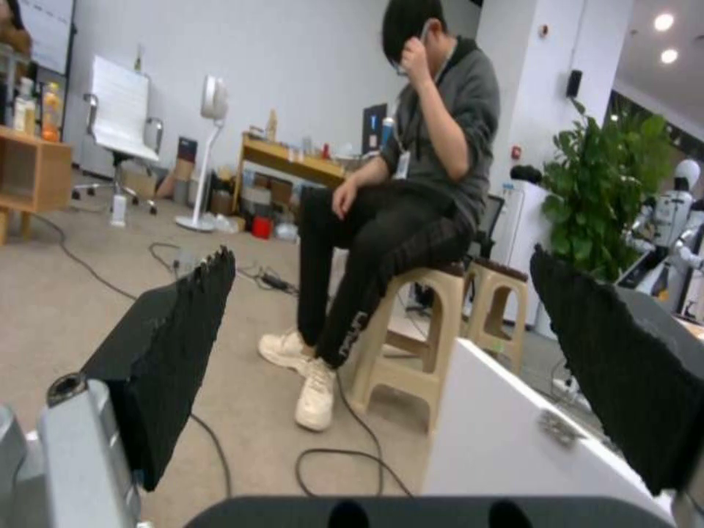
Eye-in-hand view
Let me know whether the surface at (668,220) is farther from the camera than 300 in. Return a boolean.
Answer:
False
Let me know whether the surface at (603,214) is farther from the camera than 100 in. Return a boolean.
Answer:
True
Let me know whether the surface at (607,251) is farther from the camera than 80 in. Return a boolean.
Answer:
True
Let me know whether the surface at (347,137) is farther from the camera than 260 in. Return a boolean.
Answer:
False
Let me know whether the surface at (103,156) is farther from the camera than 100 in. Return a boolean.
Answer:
True
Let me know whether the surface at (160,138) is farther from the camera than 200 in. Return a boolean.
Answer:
False
